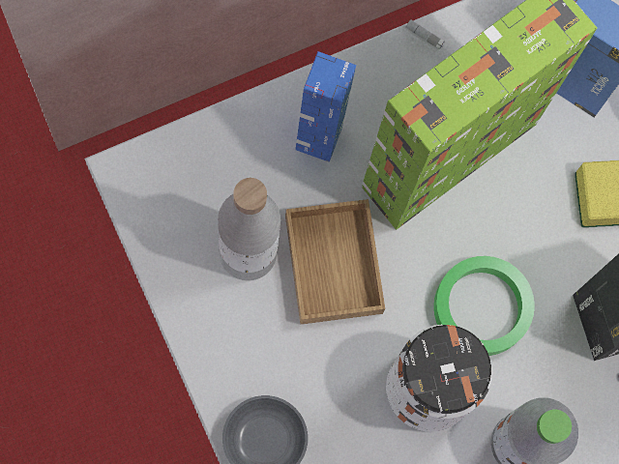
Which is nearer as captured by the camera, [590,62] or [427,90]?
[427,90]

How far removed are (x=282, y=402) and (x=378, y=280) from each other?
15.8 cm

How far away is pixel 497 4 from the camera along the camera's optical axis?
5.318 feet

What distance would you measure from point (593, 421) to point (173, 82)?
1.178 m

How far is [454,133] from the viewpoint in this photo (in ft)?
4.223

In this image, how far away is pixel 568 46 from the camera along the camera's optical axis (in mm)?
1312

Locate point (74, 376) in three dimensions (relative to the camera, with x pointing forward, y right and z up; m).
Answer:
(2.446, -0.389, -0.240)

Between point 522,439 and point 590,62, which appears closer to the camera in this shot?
point 522,439

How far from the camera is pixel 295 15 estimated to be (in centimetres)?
243.3

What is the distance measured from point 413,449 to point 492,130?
33.7 cm

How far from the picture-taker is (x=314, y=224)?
154.7cm

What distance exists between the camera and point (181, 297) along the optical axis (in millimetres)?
1525

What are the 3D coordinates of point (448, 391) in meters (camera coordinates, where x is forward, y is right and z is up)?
(1.374, 0.129, -0.148)

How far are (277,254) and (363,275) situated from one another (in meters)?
0.093

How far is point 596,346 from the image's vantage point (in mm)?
1508

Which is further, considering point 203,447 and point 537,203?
point 203,447

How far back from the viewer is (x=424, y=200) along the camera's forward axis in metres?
1.505

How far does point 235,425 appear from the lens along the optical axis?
1.486 metres

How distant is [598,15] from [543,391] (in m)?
0.386

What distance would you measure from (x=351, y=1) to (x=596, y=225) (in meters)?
1.030

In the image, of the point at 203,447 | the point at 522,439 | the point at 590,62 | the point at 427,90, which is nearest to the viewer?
the point at 427,90

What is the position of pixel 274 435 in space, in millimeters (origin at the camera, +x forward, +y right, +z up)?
(1491, -36, -206)

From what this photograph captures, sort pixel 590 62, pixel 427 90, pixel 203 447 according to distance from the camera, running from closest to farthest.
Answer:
pixel 427 90, pixel 590 62, pixel 203 447
